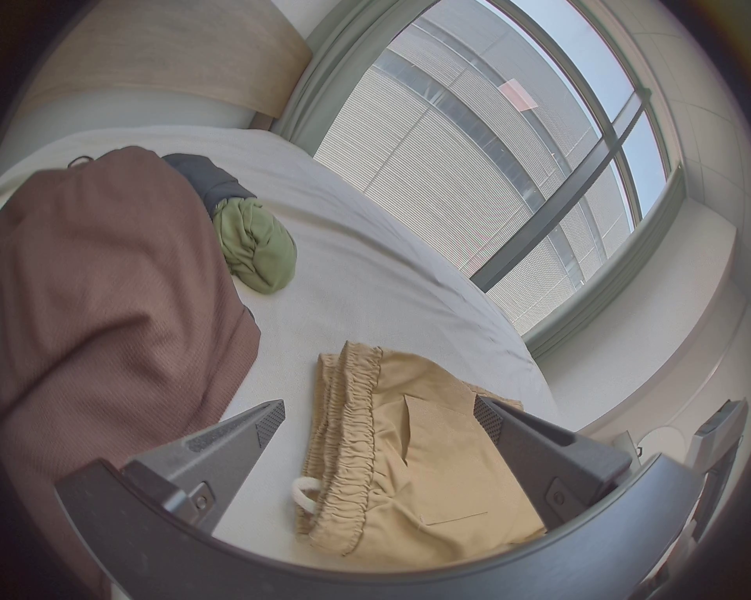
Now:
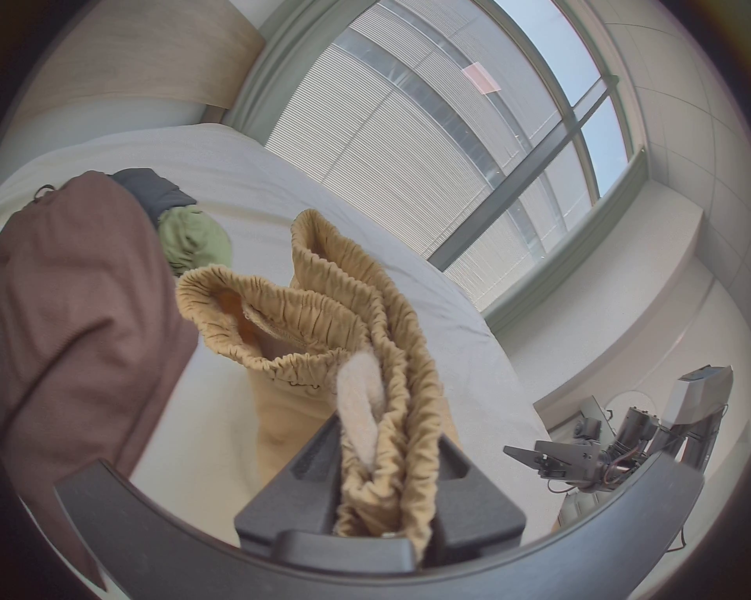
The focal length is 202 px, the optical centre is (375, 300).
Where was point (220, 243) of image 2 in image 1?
[284, 244]
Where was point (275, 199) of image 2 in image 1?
[329, 208]
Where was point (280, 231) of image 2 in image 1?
[339, 239]
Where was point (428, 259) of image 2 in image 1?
[471, 278]
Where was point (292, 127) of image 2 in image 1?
[338, 142]
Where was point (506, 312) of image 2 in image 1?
[546, 339]
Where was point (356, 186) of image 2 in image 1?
[399, 204]
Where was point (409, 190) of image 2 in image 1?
[451, 209]
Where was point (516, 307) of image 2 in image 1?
[554, 333]
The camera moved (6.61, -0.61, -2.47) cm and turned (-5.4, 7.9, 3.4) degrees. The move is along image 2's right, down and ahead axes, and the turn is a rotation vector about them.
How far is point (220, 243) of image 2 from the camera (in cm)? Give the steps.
Same point in image 1: (284, 244)
Lens distortion: too large to triangulate
Estimated depth ≈ 21.7 cm
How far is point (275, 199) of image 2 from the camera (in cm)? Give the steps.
Same point in image 1: (329, 208)
Lens distortion: too large to triangulate
Estimated depth ≈ 47.1 cm
